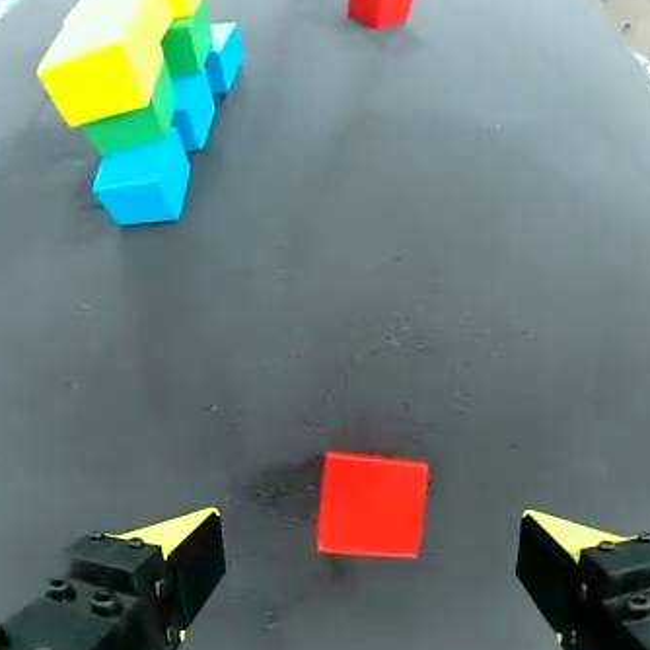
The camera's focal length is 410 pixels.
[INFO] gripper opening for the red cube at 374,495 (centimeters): 3.1
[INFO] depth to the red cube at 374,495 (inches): 4.6
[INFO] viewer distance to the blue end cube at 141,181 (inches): 4.9
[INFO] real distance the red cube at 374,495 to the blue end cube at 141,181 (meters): 0.139
